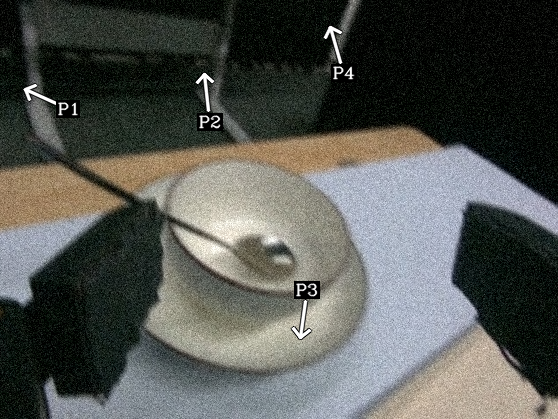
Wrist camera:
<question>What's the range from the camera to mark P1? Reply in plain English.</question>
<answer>Roughly 1.56m.</answer>
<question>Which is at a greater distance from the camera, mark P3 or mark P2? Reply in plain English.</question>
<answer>Mark P2 lies farther out.</answer>
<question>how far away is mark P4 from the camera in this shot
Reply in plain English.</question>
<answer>Looks like 2.62m.</answer>
